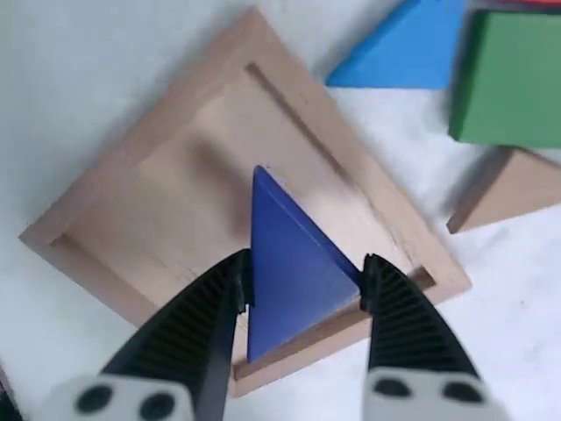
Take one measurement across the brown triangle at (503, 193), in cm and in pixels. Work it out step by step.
Actual size: about 2.3 cm
Opposite edges: (492, 153), (510, 218)
Size in the image = sqrt((510 - 492)^2 + (218 - 153)^2) = 67 px
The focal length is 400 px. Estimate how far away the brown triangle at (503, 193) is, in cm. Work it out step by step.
Distance = focal length * actual size / size in the image = 400 * 2.3 / 67 = 13.7 cm
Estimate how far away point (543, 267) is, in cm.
16.0
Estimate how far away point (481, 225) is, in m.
0.140
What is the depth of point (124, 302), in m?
0.173
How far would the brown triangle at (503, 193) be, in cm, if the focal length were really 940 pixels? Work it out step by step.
Distance = focal length * actual size / size in the image = 940 * 2.3 / 67 = 32.3 cm
